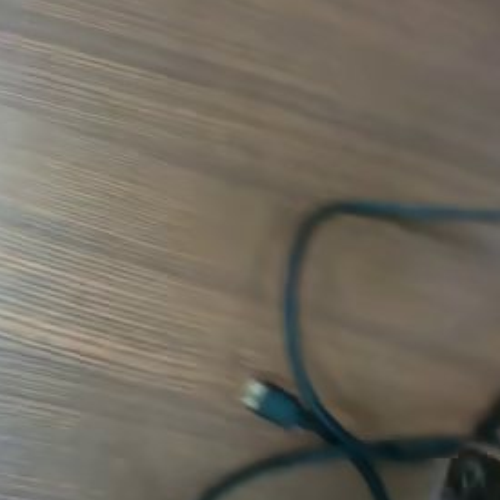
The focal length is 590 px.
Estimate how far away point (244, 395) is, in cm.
27.2
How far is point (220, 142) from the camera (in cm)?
28.6
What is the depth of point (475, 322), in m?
0.300
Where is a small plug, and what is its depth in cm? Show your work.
Location: (270, 400)
Edge pixels: (246, 389), (310, 421)
Apparent size = sqrt((310 - 246)^2 + (421 - 389)^2) = 72 px
Physical size: about 3.4 cm
Distance = focal length * physical size / apparent size = 590 * 3.4 / 72 = 27.9 cm
